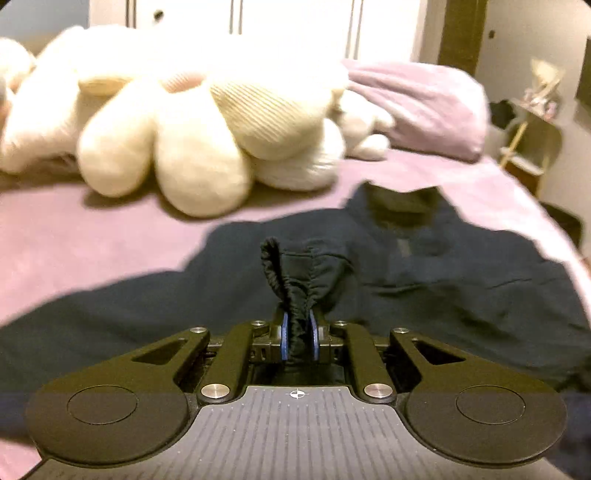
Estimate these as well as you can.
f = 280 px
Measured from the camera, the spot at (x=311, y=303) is 13 cm away.
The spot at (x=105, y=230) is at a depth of 36 cm.
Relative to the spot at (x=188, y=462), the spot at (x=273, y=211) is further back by 37 cm.
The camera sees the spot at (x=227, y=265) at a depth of 27 cm.
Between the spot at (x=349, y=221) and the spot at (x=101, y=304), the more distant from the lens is the spot at (x=349, y=221).
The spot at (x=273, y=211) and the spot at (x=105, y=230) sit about 27 cm from each other.
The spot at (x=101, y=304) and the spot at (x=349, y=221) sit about 29 cm from each other.
